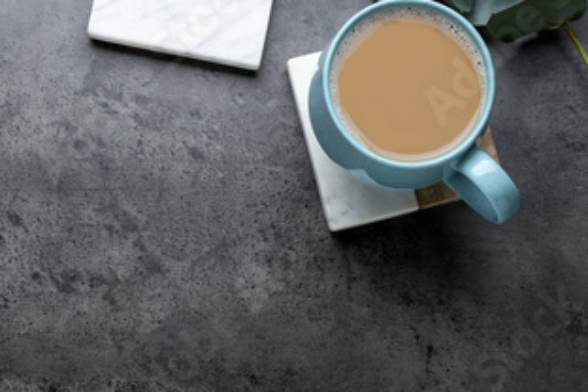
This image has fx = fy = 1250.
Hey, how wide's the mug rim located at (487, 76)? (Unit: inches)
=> 3.4 in
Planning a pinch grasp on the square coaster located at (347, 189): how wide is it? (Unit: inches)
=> 4.1 in
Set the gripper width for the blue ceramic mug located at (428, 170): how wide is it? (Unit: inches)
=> 3.5 in
